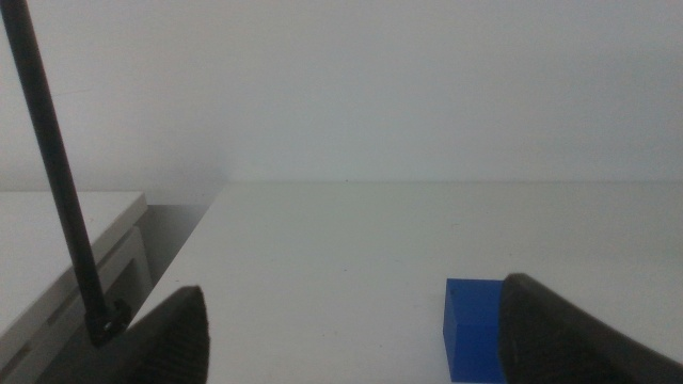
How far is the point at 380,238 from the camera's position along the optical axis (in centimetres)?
52.7

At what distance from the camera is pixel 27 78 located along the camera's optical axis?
0.389 m

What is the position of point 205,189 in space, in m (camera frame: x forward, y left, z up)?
(0.689, 0.201, 0.008)

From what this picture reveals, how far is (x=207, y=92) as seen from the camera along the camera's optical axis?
62.4 centimetres

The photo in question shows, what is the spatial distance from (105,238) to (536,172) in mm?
544

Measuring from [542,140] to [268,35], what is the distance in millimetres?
370

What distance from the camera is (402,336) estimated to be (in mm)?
382

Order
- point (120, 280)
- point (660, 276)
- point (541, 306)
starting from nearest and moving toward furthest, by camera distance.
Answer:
point (541, 306), point (660, 276), point (120, 280)

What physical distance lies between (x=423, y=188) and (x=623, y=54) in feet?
0.929

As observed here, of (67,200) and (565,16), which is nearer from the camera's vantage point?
(67,200)

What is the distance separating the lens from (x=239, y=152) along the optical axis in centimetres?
65.9

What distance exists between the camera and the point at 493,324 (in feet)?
0.996

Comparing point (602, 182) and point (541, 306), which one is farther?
point (602, 182)

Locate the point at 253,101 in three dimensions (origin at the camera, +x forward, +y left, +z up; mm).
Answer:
(626, 121, 120)

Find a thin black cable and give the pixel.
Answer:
[59,182]

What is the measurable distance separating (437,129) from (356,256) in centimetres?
22.5

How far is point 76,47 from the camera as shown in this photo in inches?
23.96

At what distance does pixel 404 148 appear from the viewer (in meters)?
0.640
